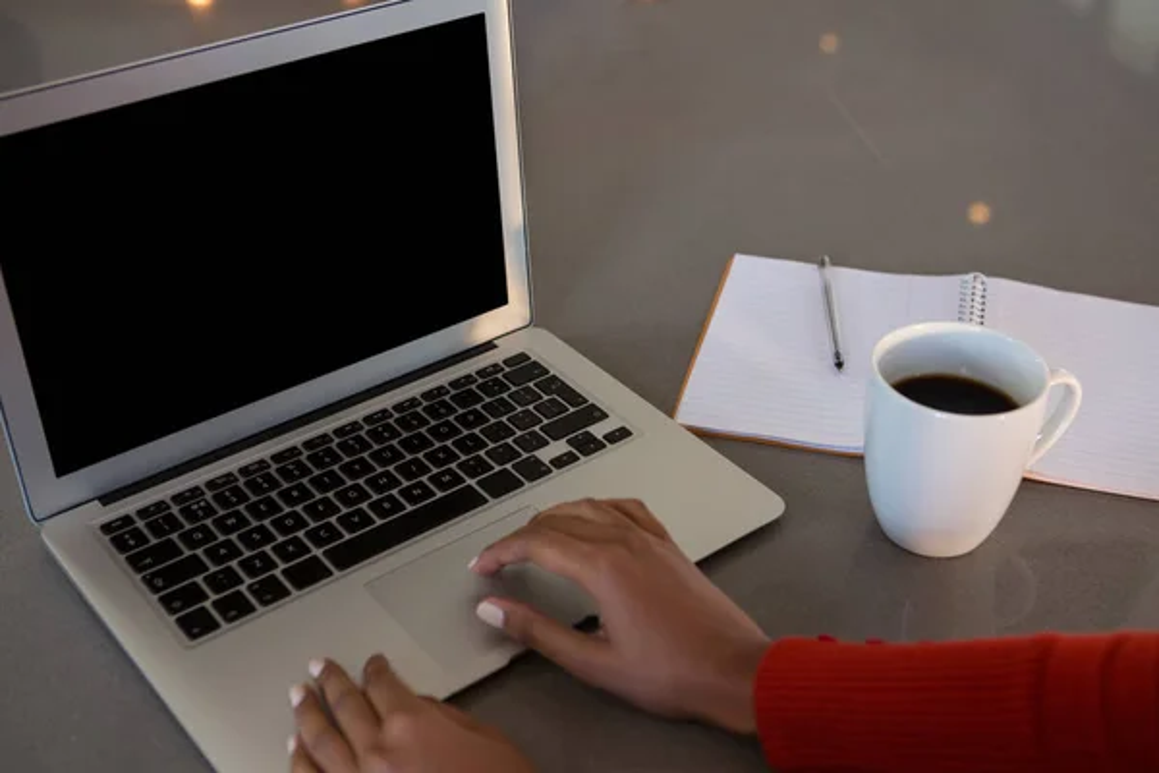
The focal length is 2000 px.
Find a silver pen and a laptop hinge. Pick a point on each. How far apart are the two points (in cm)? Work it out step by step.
Silver pen: pixel (831, 314), depth ≈ 121.6 cm
Laptop hinge: pixel (286, 428), depth ≈ 112.0 cm
Gap across the image ≈ 32.3 cm
Depth gap = 121.6 - 112.0 = 9.6 cm
Distance = √(gap across the image² + depth gap²) = √(32.3² + 9.6²) = 33.7 cm
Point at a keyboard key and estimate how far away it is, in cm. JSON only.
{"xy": [404, 528], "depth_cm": 104.5}
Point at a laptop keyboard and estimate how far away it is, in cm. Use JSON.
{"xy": [354, 493], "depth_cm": 106.1}
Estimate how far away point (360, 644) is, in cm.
98.4
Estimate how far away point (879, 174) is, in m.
1.395
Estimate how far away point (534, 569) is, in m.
1.024
